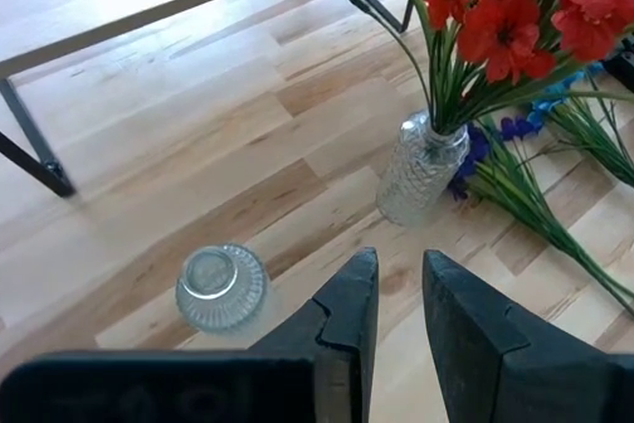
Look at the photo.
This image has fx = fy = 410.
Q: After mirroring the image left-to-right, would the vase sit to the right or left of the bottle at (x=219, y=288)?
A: Left
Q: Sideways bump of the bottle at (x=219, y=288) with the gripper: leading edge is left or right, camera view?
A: Left
